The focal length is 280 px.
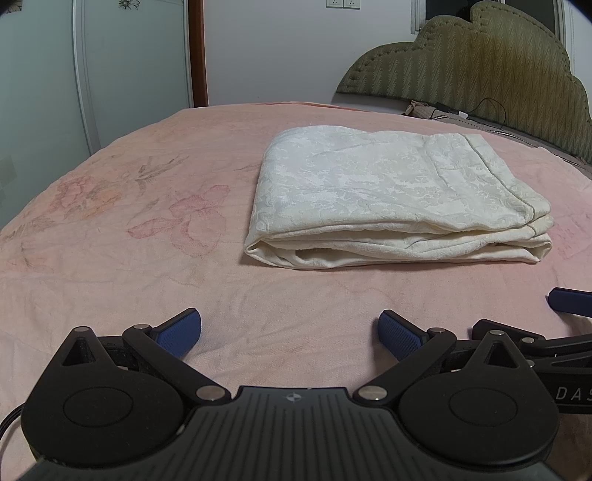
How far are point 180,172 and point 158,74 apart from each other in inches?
43.37

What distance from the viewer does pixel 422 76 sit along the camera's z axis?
3.557 ft

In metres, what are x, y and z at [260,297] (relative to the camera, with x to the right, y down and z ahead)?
(-0.018, 0.028, 0.153)

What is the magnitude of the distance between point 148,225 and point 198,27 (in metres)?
1.509

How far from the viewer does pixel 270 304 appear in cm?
15.0

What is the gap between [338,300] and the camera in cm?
15.3

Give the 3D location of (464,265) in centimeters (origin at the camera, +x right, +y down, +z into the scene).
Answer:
(12.6, 1.3, 17.4)

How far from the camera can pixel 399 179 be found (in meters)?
0.225

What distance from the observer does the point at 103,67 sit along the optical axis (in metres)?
0.636

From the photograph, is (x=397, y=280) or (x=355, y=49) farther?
(x=355, y=49)

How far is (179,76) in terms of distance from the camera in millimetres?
1130

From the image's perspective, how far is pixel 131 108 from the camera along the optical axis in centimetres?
85.9

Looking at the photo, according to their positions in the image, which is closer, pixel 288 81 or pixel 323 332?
pixel 323 332

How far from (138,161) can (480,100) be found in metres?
1.586

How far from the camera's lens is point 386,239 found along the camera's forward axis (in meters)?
0.162

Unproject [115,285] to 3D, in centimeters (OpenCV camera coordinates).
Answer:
(-11.4, 2.4, 15.0)

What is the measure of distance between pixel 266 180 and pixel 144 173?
0.184 meters

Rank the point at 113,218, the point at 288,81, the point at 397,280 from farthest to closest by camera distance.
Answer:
the point at 288,81 > the point at 113,218 > the point at 397,280

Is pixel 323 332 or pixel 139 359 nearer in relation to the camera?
pixel 139 359

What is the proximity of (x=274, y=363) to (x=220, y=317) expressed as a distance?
0.040 m

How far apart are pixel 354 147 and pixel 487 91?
1.453 meters

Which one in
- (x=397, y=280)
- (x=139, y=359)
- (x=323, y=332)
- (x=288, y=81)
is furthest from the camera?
(x=288, y=81)

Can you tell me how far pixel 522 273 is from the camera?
169mm
